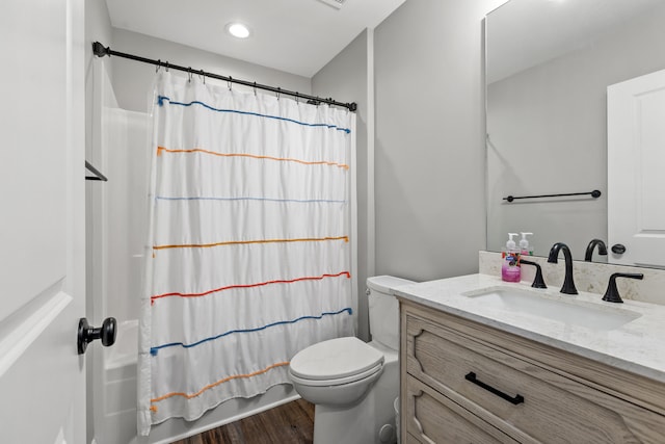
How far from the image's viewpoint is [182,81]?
1.62 m

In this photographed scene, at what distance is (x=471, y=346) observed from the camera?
2.75 ft

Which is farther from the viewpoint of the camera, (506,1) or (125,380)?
(125,380)

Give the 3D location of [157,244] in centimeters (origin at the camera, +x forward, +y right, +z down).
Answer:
(151, -89, 12)

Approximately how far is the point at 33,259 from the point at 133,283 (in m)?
2.03

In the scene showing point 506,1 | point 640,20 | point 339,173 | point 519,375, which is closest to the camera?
point 519,375

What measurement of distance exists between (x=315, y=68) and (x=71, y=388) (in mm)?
2668

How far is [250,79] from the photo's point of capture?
249cm

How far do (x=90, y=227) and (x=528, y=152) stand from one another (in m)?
2.03

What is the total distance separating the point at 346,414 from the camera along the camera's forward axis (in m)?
1.41

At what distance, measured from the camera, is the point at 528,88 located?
4.14 ft

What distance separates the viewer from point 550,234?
119cm

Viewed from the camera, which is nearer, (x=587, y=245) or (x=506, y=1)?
(x=587, y=245)

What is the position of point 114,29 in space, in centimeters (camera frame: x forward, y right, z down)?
(202, -148, -131)

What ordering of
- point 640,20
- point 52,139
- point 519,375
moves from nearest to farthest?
point 52,139, point 519,375, point 640,20

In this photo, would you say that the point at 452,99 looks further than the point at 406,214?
No

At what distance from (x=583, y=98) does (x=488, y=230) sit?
0.61m

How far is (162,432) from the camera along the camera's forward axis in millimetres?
1567

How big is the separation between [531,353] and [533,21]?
4.39 feet

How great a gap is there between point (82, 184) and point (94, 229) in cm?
110

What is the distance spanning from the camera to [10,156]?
0.29 metres

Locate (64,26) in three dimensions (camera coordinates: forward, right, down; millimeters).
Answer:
(494, -446, -325)

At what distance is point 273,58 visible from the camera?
2432 mm
